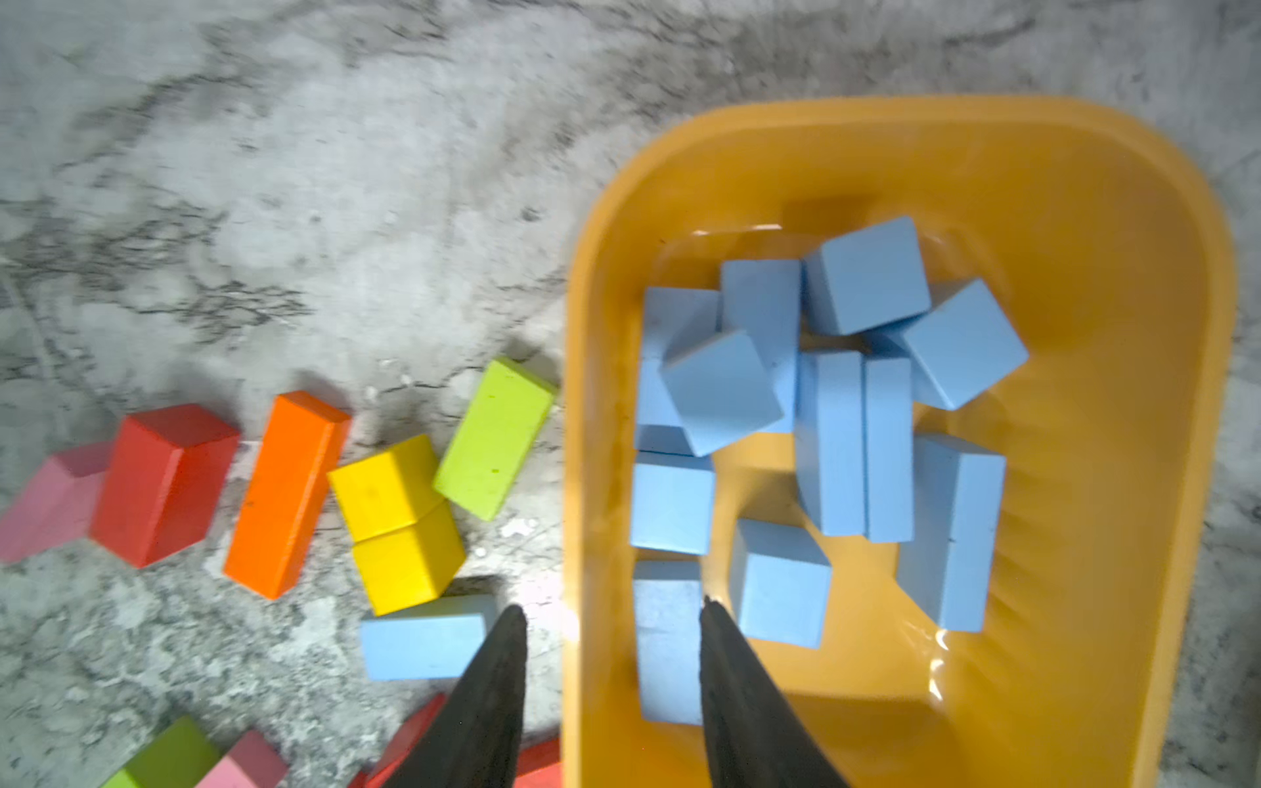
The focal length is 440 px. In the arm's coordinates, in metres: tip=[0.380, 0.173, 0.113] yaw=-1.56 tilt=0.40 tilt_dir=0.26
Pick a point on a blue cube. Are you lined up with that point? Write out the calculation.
Blue cube: pixel (672, 485)
Spot straight below the gripper: (636, 515)
Offset right in the picture ≈ 0.013 m
Offset up in the picture ≈ 0.011 m
Picture right, in the arm's axes = (cos(yaw), sin(yaw)) = (cos(-1.56), sin(-1.56)) = (0.011, -1.000)
Picture up, in the arm's axes = (-sin(yaw), cos(yaw)) = (1.000, 0.011)
Move = offset right · picture right + offset up · picture up = 0.013 · (0.011, -1.000) + 0.011 · (1.000, 0.011) = (0.011, -0.013) m
Target = tip + move = (0.380, 0.173) + (0.011, -0.013) = (0.391, 0.160) m
Length of the move = √(0.011² + (-0.013)²) = 0.017 m
Lined up (within 0.02 m)? 0.017 < 0.02, so yes
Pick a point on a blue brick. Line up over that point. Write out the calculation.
Blue brick: pixel (781, 567)
Spot straight below the gripper: (636, 515)
Offset right in the picture ≈ 0.053 m
Offset up in the picture ≈ -0.017 m
Picture right, in the arm's axes = (cos(yaw), sin(yaw)) = (cos(-1.56), sin(-1.56)) = (0.011, -1.000)
Picture up, in the arm's axes = (-sin(yaw), cos(yaw)) = (1.000, 0.011)
Move = offset right · picture right + offset up · picture up = 0.053 · (0.011, -1.000) + (-0.017) · (1.000, 0.011) = (-0.016, -0.053) m
Target = tip + move = (0.380, 0.173) + (-0.016, -0.053) = (0.364, 0.120) m
Length of the move = √((-0.016)² + (-0.053)²) = 0.055 m
Lined up before the move (within 0.02 m)? 0.055 ≥ 0.02, so no
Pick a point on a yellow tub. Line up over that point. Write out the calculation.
Yellow tub: pixel (1053, 201)
Spot straight below the gripper: (636, 515)
Offset right in the picture ≈ 0.123 m
Offset up in the picture ≈ 0.099 m
Picture right, in the arm's axes = (cos(yaw), sin(yaw)) = (cos(-1.56), sin(-1.56)) = (0.011, -1.000)
Picture up, in the arm's axes = (-sin(yaw), cos(yaw)) = (1.000, 0.011)
Move = offset right · picture right + offset up · picture up = 0.123 · (0.011, -1.000) + 0.099 · (1.000, 0.011) = (0.100, -0.122) m
Target = tip + move = (0.380, 0.173) + (0.100, -0.122) = (0.480, 0.051) m
Length of the move = √(0.100² + (-0.122)²) = 0.158 m
Lined up before the move (within 0.02 m)? 0.158 ≥ 0.02, so no
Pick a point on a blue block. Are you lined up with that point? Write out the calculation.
Blue block: pixel (864, 272)
Spot straight below the gripper: (636, 515)
Offset right in the picture ≈ 0.075 m
Offset up in the picture ≈ 0.081 m
Picture right, in the arm's axes = (cos(yaw), sin(yaw)) = (cos(-1.56), sin(-1.56)) = (0.011, -1.000)
Picture up, in the arm's axes = (-sin(yaw), cos(yaw)) = (1.000, 0.011)
Move = offset right · picture right + offset up · picture up = 0.075 · (0.011, -1.000) + 0.081 · (1.000, 0.011) = (0.082, -0.074) m
Target = tip + move = (0.380, 0.173) + (0.082, -0.074) = (0.462, 0.099) m
Length of the move = √(0.082² + (-0.074)²) = 0.110 m
Lined up (within 0.02 m)? 0.110 ≥ 0.02, so no
